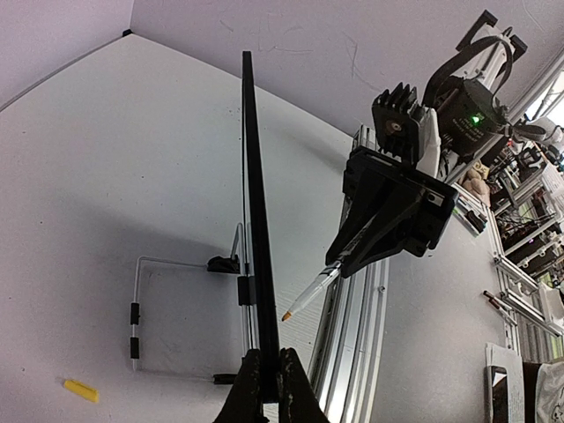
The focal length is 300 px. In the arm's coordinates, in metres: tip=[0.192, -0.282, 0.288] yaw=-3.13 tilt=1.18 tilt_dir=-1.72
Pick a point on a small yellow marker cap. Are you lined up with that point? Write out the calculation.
Small yellow marker cap: at (75, 387)
Where the gripper would land if it went straight down: (187, 396)
Offset right in the image ≈ -0.134 m
Offset up in the image ≈ -0.019 m (measured parallel to the ground, though from here the point appears above the landing spot)
Image right, in the arm's axes = (cos(yaw), sin(yaw)) = (cos(-3.13), sin(-3.13)) = (-1.000, -0.012)
Image up, in the arm's axes = (-sin(yaw), cos(yaw)) = (0.012, -1.000)
Move = offset right · image right + offset up · image up = -0.134 · (-1.000, -0.012) + (-0.019) · (0.012, -1.000) = (0.134, 0.021) m
New position = tip + move = (0.192, -0.282) + (0.134, 0.021) = (0.326, -0.261) m
Distance to move = √(0.134² + 0.021²) = 0.136 m
Lined up (within 0.02 m)? 0.136 ≥ 0.02, so no
